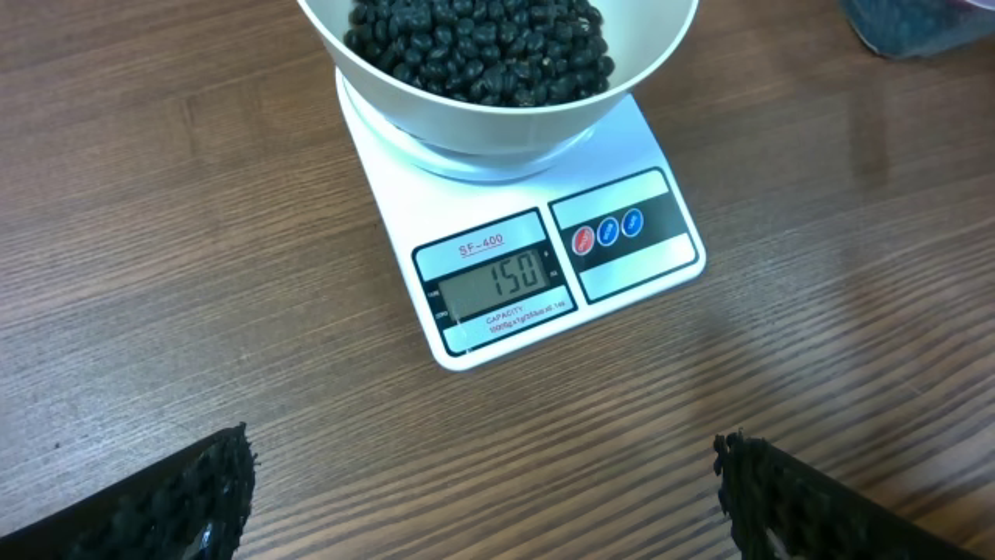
Is the gripper pointing at the scale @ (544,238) tightly enough, meaning within 2 centimeters? (yes/no)
Answer: no
How far must I push the gripper forward so the fingertips line up with the scale? Report lengths in cm.
Answer: 16.5 centimeters
Which way is the white bowl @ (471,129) from the fingertips, left or right, and how far? Report lengths in cm.
Answer: left 1.0 centimeters
